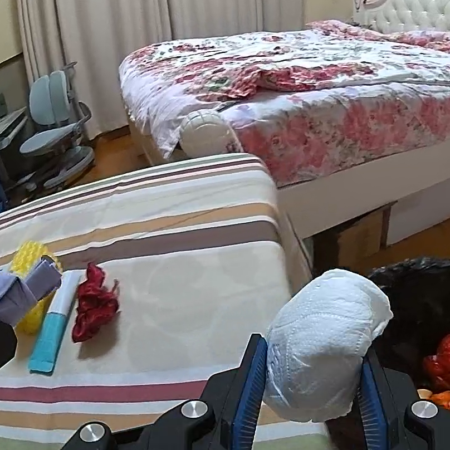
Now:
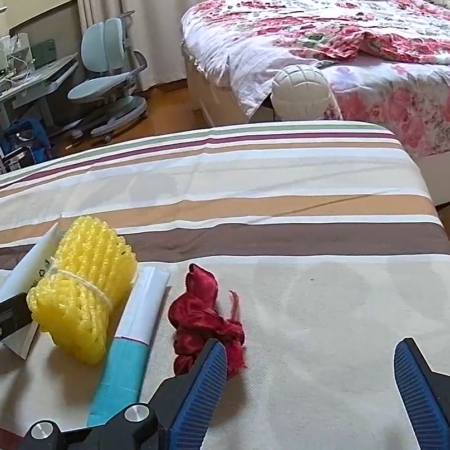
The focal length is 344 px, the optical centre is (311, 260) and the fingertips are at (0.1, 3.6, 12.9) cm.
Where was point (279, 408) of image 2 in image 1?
[135, 344]
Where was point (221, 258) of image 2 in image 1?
[112, 262]
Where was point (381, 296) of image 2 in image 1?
[210, 272]
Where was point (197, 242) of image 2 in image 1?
[101, 254]
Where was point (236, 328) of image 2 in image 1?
[113, 297]
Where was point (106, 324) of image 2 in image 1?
[41, 308]
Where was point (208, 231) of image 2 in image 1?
[109, 246]
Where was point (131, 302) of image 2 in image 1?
[57, 293]
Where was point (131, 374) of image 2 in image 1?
[55, 332]
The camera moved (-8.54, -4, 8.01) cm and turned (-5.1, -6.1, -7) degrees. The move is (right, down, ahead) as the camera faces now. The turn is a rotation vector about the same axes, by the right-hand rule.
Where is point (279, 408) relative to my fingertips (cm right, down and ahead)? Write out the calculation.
Same point in image 1: (135, 344)
Lens distortion: noticeable, but triangulation still works here
Without the rotation = (135, 344) rotated by (5.1, 6.1, 7) degrees = (175, 291)
Disparity in y = 291 − 408 = -117 px
Pixels from centre = 291 − 260 = 31 px
Depth = (focal length × move down − pixels from centre × move ahead) / disparity = (344 × (-4) − 31 × 8.01) / (-117) = (-1376 − 248.31) / (-117) = -1624.31 / (-117) = 13.9 cm
Right of the camera ≈ -1.4 cm
Down from the camera ≈ 6.4 cm
From the fingertips = (right, down, depth) − fingertips = (-1.4, 6.4, 13.9) − (0.1, 3.6, 12.9) = (-1.5, 2.8, 1.0) cm
Would closing now pinch that exact spot? no
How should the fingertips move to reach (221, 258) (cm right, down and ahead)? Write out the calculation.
Same point in image 1: (112, 262)
Lens distortion: too large to triangulate
Depth ≈ 19.7 cm
Right of the camera = (x − centre x) × depth / focal length = (221 − 311) × 19.7 / 344 = -5.2 cm
Down from the camera = (y − centre y) × depth / focal length = (258 − 260) × 19.7 / 344 = -0.1 cm
From the fingertips = (right, down, depth) − fingertips = (-5.2, -0.1, 19.7) − (0.1, 3.6, 12.9) = (-5.3, -3.7, 6.8) cm
Would closing now pinch that exact spot? no
